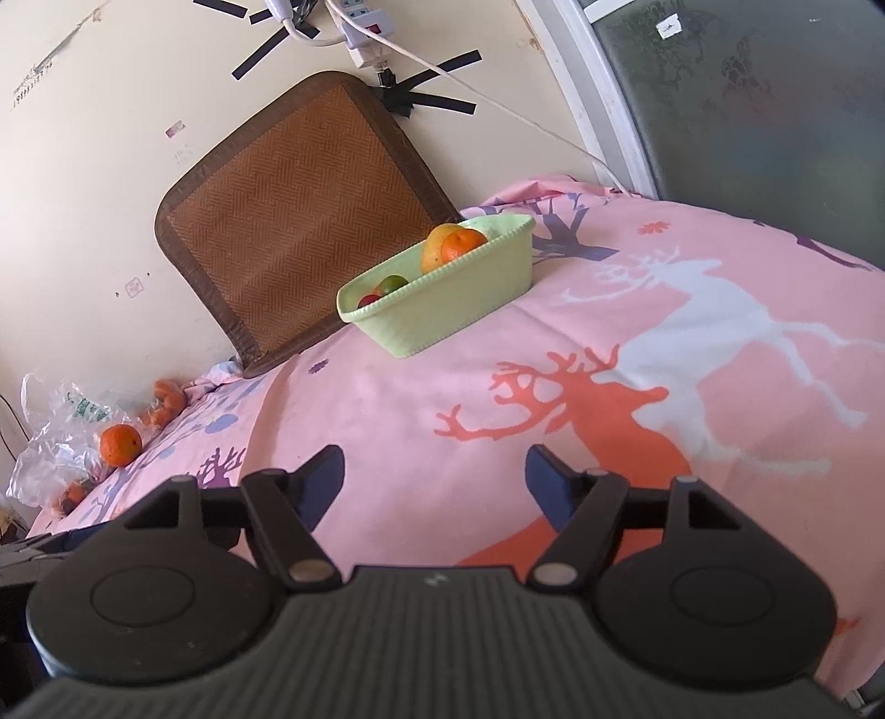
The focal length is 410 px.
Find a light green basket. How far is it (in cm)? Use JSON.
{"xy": [443, 300], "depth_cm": 30.6}
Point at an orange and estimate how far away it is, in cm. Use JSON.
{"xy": [121, 440], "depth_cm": 46.2}
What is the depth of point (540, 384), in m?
0.214
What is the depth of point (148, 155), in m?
0.477
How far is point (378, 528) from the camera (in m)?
0.186
